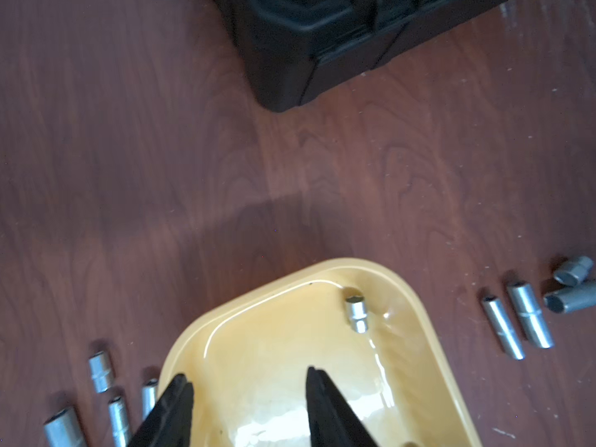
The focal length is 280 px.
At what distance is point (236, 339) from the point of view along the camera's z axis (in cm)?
21.9

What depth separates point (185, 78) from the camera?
8.92 inches

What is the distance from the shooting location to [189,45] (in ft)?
0.75

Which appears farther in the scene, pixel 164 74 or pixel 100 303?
pixel 164 74

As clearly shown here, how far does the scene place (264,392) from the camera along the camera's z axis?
220mm

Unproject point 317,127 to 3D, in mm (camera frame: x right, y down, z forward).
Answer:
(15, -78, 246)

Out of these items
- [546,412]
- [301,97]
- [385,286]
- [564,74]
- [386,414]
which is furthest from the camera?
[564,74]

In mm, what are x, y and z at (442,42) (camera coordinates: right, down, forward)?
(125, -151, 269)

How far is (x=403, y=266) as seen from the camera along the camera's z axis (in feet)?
0.82

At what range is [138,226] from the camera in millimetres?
212

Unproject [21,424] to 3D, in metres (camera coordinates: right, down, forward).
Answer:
(-0.214, 0.147, 0.188)

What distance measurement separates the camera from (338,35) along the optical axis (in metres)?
0.15

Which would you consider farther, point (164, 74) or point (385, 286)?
point (164, 74)

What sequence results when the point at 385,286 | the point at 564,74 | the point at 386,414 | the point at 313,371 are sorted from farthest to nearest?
1. the point at 564,74
2. the point at 386,414
3. the point at 385,286
4. the point at 313,371

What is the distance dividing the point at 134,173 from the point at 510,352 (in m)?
0.34

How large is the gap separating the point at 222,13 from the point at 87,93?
131mm

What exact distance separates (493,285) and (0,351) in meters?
0.40

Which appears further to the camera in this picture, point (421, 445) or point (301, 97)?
point (421, 445)

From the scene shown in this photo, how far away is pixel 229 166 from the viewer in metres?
0.23

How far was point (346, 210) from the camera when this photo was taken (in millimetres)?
245

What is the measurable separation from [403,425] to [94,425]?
242 millimetres

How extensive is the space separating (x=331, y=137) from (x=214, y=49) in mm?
125

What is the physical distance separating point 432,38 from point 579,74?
13.7 cm
